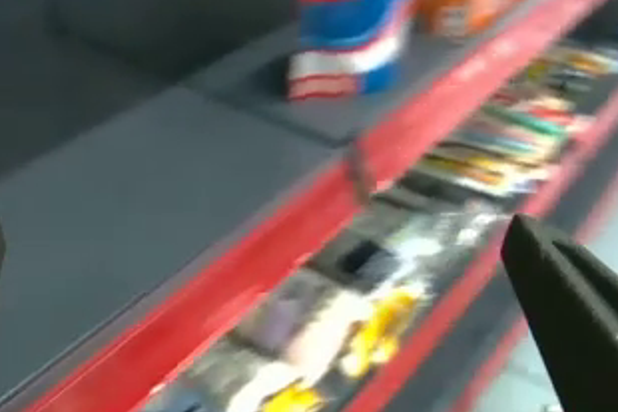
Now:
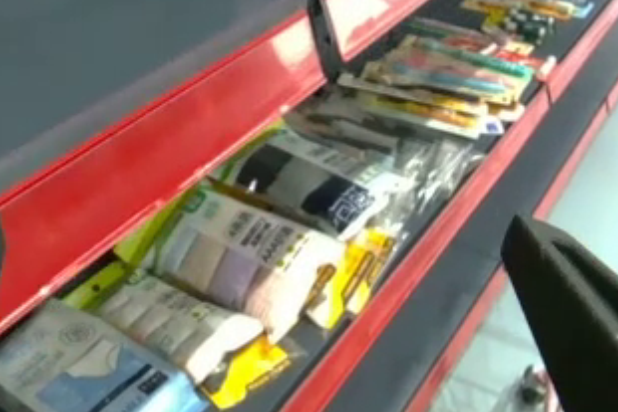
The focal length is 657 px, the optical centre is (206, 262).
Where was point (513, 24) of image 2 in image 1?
[551, 79]
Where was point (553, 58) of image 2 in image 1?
[584, 116]
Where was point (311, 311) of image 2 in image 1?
[342, 361]
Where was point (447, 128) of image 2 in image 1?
[476, 186]
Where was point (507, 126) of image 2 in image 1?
[534, 185]
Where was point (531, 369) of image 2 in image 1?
[547, 408]
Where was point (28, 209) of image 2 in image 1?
[137, 343]
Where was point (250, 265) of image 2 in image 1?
[287, 318]
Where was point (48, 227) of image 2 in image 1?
[150, 354]
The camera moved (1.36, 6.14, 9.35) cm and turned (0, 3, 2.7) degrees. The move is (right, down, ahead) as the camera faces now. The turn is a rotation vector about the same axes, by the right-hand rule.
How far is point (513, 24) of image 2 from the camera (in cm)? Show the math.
In image 1: (551, 79)
Lens distortion: small
Corrected for the turn = (551, 79) rotated by (0, -3, -2.7) degrees = (500, 69)
Disparity in y = 69 − 24 = 45 px
Pixels from centre = 69 − 262 = -193 px
Depth = (focal length × move down − pixels from centre × move ahead) / disparity = (657 × 6.14 − (-193) × 9.35) / 45 = (4033.98 − (-1804.55)) / 45 = 5838.53 / 45 = 129.7 cm
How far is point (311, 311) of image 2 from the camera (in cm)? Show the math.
In image 1: (342, 361)
Lens distortion: small
Corrected for the turn = (342, 361) rotated by (0, -3, -2.7) degrees = (311, 354)
Disparity in y = 354 − 311 = 43 px
Pixels from centre = 354 − 262 = 92 px
Depth = (focal length × move down − pixels from centre × move ahead) / disparity = (657 × 6.14 − 92 × 9.35) / 43 = (4033.98 − 860.2) / 43 = 3173.78 / 43 = 73.8 cm
